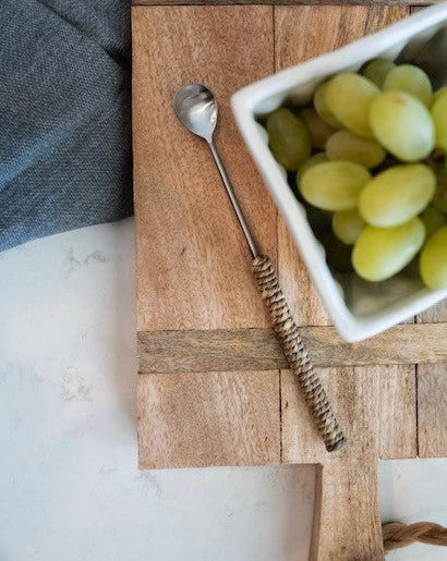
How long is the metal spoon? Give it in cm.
17.1 cm

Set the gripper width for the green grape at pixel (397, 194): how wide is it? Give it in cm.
1.8 cm

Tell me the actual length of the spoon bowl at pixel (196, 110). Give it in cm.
2.7 cm

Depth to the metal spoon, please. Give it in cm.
48.2 cm

